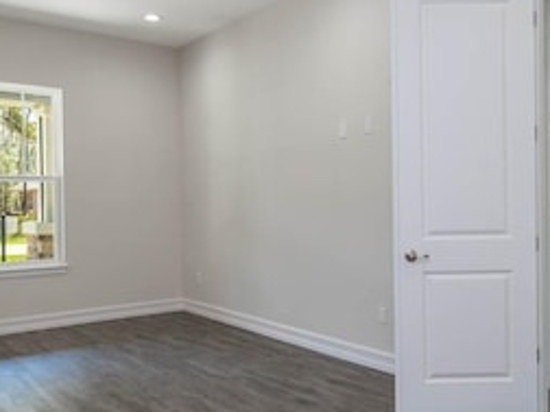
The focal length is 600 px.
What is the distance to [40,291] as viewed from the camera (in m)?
6.00

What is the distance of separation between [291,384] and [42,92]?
12.9ft

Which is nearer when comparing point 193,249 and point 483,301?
point 483,301

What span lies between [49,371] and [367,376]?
2271 millimetres

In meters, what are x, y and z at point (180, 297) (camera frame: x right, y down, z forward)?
(-1.01, 1.04, 6.79)

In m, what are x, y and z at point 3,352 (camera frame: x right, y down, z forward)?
(-2.15, 1.20, 5.09)

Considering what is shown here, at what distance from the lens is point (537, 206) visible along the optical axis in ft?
9.90

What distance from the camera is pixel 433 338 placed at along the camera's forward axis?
3121 mm

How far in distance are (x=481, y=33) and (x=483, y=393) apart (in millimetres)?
1930

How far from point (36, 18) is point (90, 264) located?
236 cm

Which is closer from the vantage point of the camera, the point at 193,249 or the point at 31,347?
the point at 31,347

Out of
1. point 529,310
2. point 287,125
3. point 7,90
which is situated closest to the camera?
point 529,310

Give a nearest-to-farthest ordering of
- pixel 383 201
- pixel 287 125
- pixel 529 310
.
1. pixel 529 310
2. pixel 383 201
3. pixel 287 125

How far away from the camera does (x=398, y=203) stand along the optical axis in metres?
3.18

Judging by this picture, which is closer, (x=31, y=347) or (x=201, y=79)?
(x=31, y=347)

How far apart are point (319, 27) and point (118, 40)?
2638mm

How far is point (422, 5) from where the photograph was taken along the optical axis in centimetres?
319

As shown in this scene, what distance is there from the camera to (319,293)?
4688 mm

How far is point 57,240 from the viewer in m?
6.18

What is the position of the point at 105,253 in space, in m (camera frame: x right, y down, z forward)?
(-1.68, 0.51, 6.37)

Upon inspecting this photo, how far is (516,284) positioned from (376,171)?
1406 mm

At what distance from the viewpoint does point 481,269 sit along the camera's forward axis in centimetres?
309

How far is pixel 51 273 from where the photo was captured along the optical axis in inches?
239
